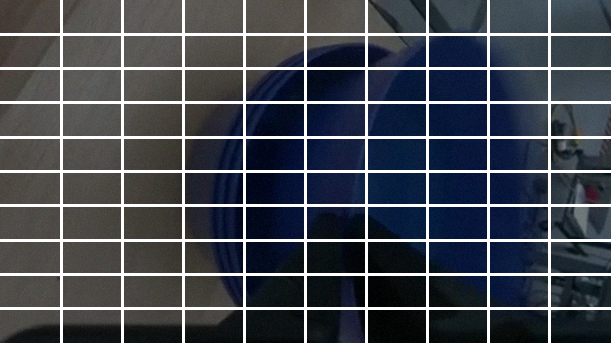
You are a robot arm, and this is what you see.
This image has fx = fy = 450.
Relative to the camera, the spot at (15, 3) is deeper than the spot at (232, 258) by twelve centimetres.
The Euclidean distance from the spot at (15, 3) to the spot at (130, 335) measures twenty-nine centimetres.
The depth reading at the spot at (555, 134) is two hundred eighty-two centimetres.
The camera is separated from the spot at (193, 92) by eighteen centimetres.
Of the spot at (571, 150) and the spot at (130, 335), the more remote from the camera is the spot at (571, 150).
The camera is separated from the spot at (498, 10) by two hundred twenty-two centimetres.
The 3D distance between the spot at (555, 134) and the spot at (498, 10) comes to one hundred three centimetres.
